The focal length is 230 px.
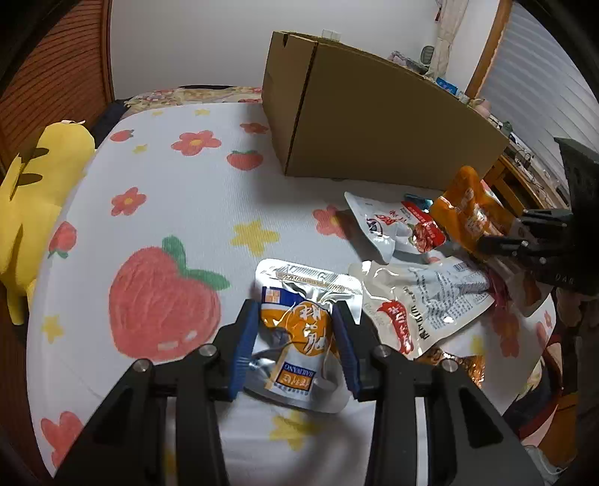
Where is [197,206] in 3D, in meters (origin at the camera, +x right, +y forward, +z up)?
(-0.076, 0.163, 0.032)

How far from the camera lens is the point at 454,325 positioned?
0.441 ft

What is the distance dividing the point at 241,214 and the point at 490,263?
0.739 feet

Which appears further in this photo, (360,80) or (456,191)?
(456,191)

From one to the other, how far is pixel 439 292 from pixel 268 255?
4.97 inches

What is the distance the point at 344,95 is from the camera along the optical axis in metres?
0.140

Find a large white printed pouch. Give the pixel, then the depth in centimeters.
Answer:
(423, 303), 14.0 centimeters

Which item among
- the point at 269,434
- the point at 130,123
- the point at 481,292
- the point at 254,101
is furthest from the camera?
the point at 254,101

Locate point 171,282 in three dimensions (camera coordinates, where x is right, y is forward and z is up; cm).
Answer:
(-7.7, 12.5, -2.1)

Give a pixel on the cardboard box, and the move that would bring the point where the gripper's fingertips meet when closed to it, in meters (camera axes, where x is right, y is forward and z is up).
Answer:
(374,123), offset (0.065, 0.035, 0.140)

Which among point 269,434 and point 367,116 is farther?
point 367,116

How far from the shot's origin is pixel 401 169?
22.1 cm

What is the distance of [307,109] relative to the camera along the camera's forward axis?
0.485ft

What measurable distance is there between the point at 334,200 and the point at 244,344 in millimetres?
149

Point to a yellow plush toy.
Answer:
[33, 194]

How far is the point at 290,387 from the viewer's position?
101 millimetres

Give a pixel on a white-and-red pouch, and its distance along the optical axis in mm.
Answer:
[393, 228], 169 mm

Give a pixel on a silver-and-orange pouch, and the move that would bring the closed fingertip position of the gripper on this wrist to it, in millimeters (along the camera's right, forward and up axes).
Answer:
[295,328], offset (-1, -20, -6)

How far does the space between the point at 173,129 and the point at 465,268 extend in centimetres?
34.7

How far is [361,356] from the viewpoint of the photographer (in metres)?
0.075

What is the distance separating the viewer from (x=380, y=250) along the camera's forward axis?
0.158 m

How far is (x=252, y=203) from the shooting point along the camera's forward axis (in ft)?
0.576
